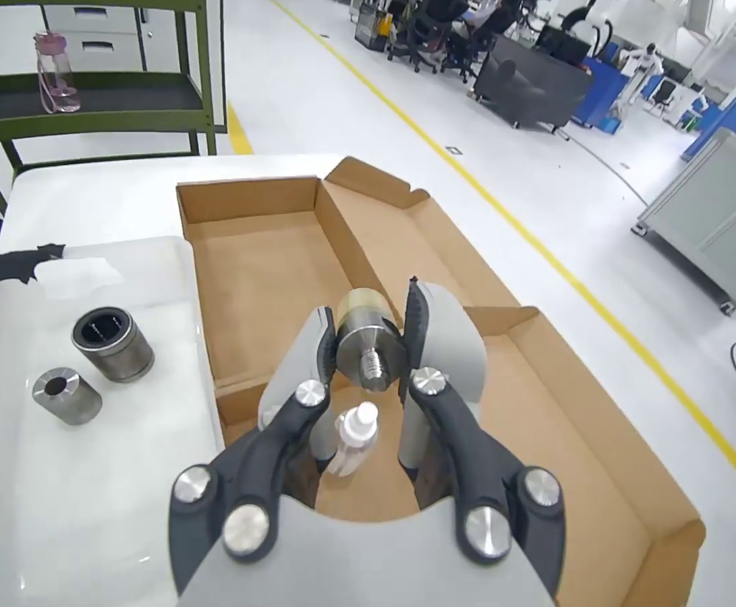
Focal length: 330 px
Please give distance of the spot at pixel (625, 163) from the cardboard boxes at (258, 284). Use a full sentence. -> The vector from the spot at pixel (625, 163) to the cardboard boxes at (258, 284) has a length of 386 cm.
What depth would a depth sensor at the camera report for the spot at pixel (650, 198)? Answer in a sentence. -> The distance from the camera to the spot at pixel (650, 198) comes out to 252 cm.
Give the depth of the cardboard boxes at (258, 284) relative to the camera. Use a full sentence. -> The scene depth at the cardboard boxes at (258, 284) is 46 cm.
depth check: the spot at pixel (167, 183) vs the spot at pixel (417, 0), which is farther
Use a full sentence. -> Looking at the spot at pixel (167, 183) and the spot at pixel (417, 0), the one further back is the spot at pixel (417, 0).
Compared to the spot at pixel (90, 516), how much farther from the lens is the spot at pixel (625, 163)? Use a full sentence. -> Compared with the spot at pixel (90, 516), the spot at pixel (625, 163) is farther from the lens by 264 cm.
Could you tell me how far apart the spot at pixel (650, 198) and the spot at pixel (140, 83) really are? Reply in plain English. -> Straight-line distance, the spot at pixel (650, 198) to the spot at pixel (140, 83): 348 cm.
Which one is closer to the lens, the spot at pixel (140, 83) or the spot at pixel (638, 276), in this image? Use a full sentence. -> Measured from the camera, the closer of the spot at pixel (140, 83) and the spot at pixel (638, 276) is the spot at pixel (140, 83).
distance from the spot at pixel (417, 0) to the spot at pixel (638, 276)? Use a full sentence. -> The distance from the spot at pixel (417, 0) to the spot at pixel (638, 276) is 317 cm.
